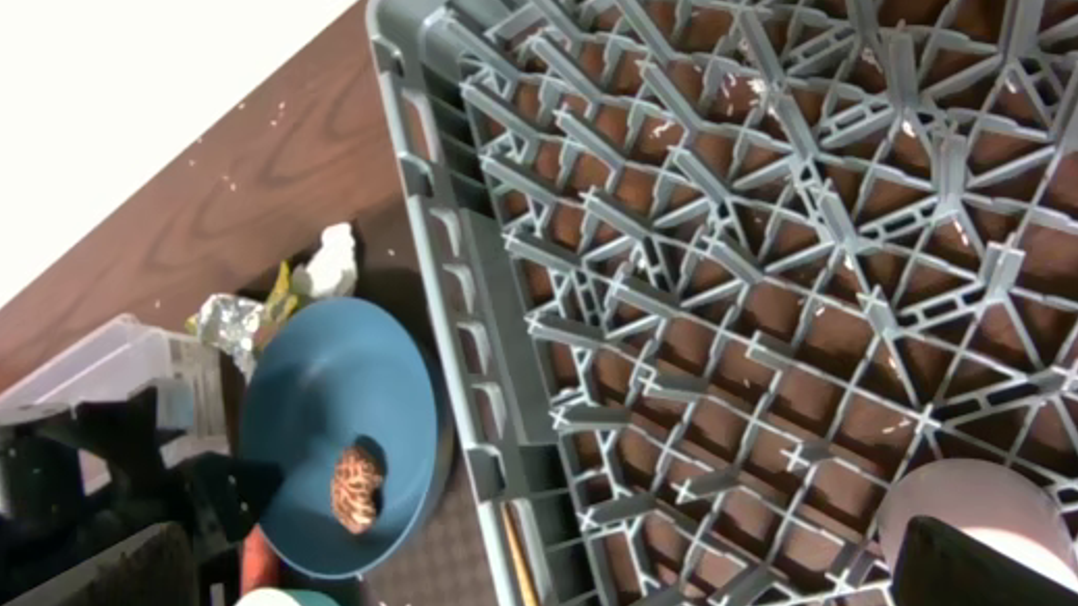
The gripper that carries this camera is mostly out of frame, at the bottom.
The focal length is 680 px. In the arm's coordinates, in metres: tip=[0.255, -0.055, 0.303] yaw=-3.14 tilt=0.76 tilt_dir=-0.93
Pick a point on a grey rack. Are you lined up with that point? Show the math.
Grey rack: at (663, 268)
Spot straight below the gripper: (842, 477)
Error right in the picture ~ -0.094 m
Error up in the picture ~ 0.124 m
Picture right, in the arm's axes = (cos(yaw), sin(yaw)) = (cos(-3.14), sin(-3.14)) = (-1.000, -0.002)
Picture up, in the arm's axes = (-sin(yaw), cos(yaw)) = (0.002, -1.000)
Move = error right * picture right + error up * picture up = -0.094 * (-1.000, -0.002) + 0.124 * (0.002, -1.000) = (0.094, -0.124) m
Goal = tip + move = (0.255, -0.055) + (0.094, -0.124) = (0.349, -0.179) m
Length of the move = sqrt(0.094**2 + (-0.124)**2) = 0.156 m
Lined up (within 0.02 m)? 0.156 >= 0.02, so no
